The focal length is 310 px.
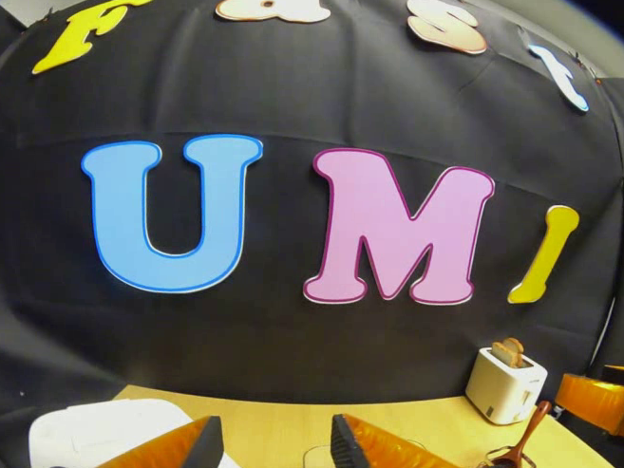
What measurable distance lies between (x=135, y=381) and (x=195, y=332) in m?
0.25

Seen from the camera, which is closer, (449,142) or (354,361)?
(449,142)

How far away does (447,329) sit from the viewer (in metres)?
0.59

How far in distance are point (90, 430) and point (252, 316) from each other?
1.205 ft

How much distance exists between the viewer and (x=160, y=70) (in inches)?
17.23

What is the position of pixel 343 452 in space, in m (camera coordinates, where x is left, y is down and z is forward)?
(-0.016, 0.097, 0.091)

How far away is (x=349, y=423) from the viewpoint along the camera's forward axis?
0.11 m

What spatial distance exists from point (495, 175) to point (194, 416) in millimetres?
862

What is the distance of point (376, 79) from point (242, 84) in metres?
0.23

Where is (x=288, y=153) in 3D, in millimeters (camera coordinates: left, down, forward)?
(36, -152, 484)

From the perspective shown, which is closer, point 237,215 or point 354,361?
point 237,215

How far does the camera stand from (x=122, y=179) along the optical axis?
17.97 inches

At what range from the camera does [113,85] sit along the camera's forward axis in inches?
16.86

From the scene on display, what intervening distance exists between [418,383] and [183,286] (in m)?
0.60

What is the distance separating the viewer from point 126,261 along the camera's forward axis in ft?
1.57

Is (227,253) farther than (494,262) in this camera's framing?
No

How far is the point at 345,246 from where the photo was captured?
52.0 centimetres

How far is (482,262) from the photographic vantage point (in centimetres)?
55.6

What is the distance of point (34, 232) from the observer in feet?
1.45

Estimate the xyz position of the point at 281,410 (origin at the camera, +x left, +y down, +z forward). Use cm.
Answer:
(6.3, 46.7, 59.8)

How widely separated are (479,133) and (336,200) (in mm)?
335
